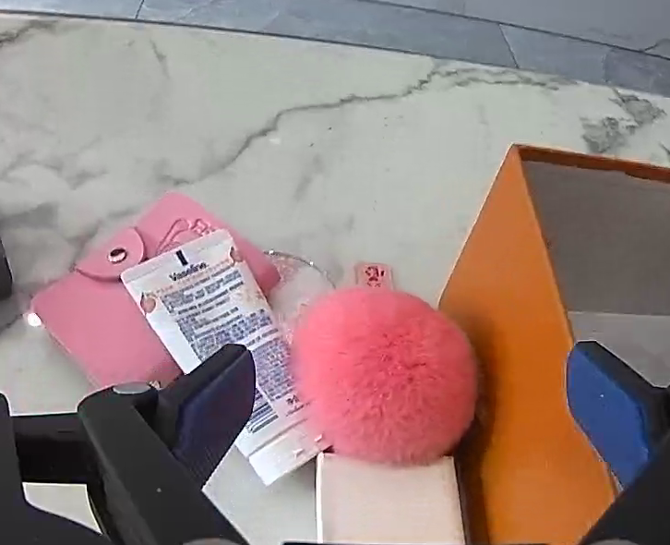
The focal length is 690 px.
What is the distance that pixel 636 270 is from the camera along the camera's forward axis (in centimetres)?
34.5

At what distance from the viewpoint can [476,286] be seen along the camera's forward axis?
0.291 m

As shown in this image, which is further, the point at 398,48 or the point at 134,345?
the point at 398,48

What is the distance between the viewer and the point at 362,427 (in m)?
0.253

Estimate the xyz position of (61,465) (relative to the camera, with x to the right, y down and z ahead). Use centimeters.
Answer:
(-4.0, 2.9, 9.3)

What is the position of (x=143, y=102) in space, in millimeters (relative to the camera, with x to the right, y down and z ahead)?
(-124, -106, 422)

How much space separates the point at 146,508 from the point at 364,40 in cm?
127.8

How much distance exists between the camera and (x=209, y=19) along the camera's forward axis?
1192mm

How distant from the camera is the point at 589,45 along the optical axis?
1443 mm

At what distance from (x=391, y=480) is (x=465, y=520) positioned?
0.110 ft

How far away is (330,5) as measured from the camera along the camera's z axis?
1328mm

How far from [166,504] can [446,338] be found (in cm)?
19.8

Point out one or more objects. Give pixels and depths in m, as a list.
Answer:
- fluffy pink pompom (385, 375): 0.253 m
- pale flat box (389, 500): 0.254 m
- flat pink wallet (117, 306): 0.293 m
- cream tube (228, 324): 0.284 m
- glossy marble table (136, 102): 0.421 m

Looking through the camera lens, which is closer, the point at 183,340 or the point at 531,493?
the point at 531,493

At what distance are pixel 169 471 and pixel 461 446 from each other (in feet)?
0.716

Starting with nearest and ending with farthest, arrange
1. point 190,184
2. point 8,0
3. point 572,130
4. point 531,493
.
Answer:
point 531,493 → point 190,184 → point 572,130 → point 8,0

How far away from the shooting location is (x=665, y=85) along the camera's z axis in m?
1.395

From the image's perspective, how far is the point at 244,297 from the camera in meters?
0.292
